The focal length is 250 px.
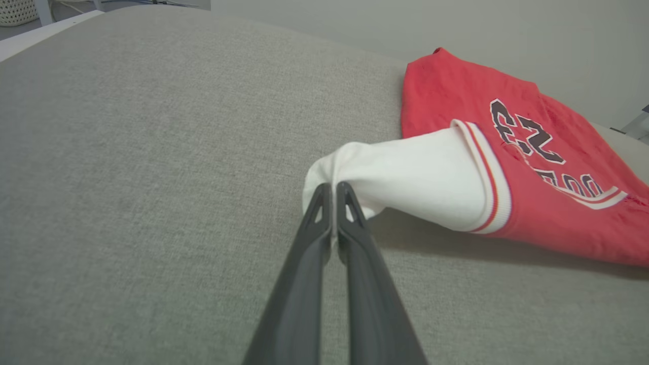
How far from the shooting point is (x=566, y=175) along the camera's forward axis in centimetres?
25.0

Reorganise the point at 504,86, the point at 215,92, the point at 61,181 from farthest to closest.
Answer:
the point at 504,86 → the point at 215,92 → the point at 61,181

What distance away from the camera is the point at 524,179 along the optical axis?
0.14 m

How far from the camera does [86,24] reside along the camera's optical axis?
10.73 inches

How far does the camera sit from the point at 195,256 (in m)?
0.13

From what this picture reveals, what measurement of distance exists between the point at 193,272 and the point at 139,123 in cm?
12.0

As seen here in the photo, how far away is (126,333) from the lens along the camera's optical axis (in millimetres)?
107

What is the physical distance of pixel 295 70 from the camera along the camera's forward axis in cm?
26.6

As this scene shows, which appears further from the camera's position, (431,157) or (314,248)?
(431,157)

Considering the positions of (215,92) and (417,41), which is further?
(417,41)

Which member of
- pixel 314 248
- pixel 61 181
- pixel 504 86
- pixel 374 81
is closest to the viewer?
pixel 314 248

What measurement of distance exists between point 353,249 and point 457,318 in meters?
0.12

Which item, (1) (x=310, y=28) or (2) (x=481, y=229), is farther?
(1) (x=310, y=28)

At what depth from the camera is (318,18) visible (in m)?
0.57

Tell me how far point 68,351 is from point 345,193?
13.8cm

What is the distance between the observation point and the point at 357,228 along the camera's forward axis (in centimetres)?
7.8

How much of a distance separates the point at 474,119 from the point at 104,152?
0.33 m

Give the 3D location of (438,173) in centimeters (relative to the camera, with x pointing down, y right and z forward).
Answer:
(0.0, 5.8, 12.5)

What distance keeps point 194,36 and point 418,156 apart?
28.9 cm

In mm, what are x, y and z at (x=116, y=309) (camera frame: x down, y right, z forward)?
(64, -97, 111)

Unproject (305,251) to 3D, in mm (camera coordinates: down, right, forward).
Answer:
(22, -5, 70)

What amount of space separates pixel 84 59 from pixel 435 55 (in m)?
0.37

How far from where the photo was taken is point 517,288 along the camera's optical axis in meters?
0.16
